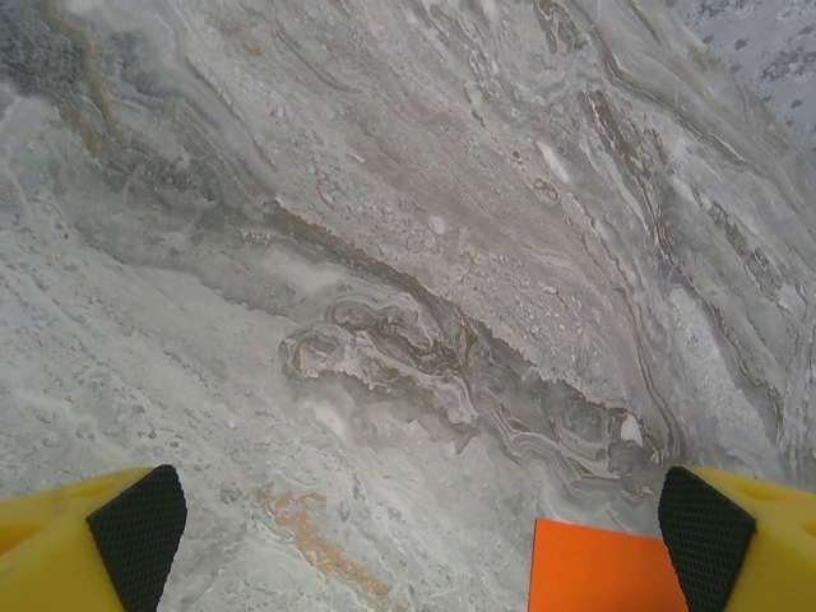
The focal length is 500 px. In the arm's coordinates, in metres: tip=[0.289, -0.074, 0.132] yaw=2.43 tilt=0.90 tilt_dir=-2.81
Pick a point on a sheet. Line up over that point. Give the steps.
Sheet: at (599, 566)
Spot straight below the gripper: (253, 475)
Error right in the picture ≈ 0.194 m
Error up in the picture ≈ -0.052 m
Picture right, in the arm's axes = (cos(yaw), sin(yaw)) = (cos(2.43), sin(2.43)) = (-0.757, 0.653)
Picture up, in the arm's axes = (-sin(yaw), cos(yaw)) = (-0.653, -0.757)
Move = error right × picture right + error up × picture up = 0.194 × (-0.757, 0.653) + (-0.052) × (-0.653, -0.757) = (-0.113, 0.166) m
Goal = tip + move = (0.289, -0.074) + (-0.113, 0.166) = (0.176, 0.092) m
Distance to move = √((-0.113)² + 0.166²) = 0.201 m
Lined up before moving (within 0.02 m)? 0.201 ≥ 0.02, so no
